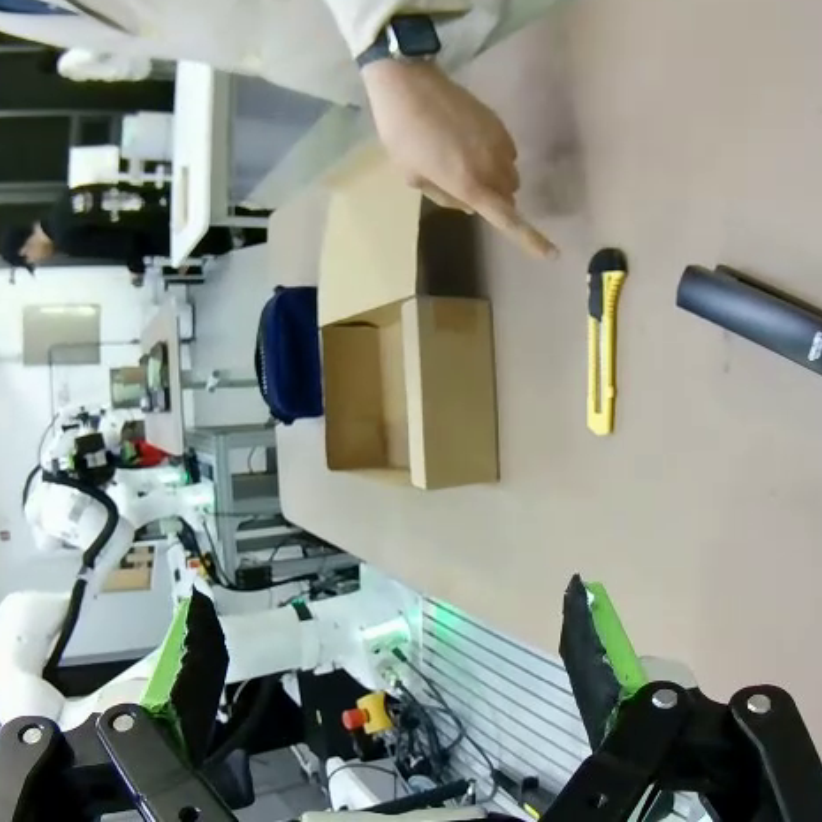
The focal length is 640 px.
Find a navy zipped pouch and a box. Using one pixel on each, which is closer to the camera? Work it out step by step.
Navy zipped pouch: pixel (287, 352), depth ≈ 97.3 cm
Box: pixel (412, 389), depth ≈ 60.1 cm
Comparison: 60.1 < 97.3
Closer to the camera: box
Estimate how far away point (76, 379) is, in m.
5.599
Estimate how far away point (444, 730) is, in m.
1.019
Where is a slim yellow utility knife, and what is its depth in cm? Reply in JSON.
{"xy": [603, 345], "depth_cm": 48.7}
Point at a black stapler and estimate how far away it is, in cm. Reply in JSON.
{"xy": [771, 320], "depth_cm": 31.9}
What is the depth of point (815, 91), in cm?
29.6
